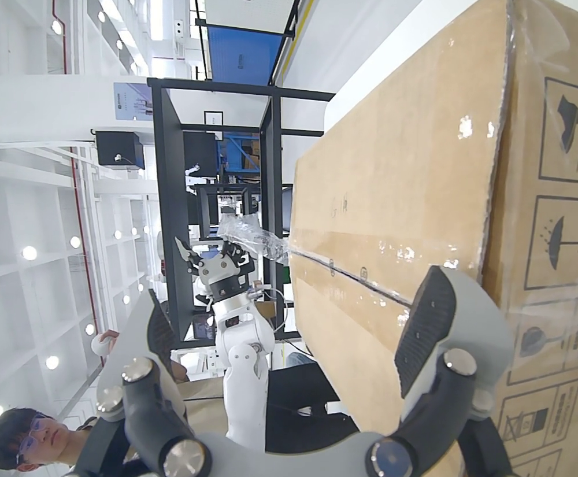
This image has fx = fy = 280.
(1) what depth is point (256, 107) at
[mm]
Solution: 3897 millimeters.
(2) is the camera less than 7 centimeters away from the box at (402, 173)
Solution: No.
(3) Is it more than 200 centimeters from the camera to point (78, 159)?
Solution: Yes.
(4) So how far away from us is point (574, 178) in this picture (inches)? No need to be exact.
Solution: 4 inches.
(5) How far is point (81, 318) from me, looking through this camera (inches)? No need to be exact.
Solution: 172 inches.
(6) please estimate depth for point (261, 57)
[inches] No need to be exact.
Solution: 137 inches.
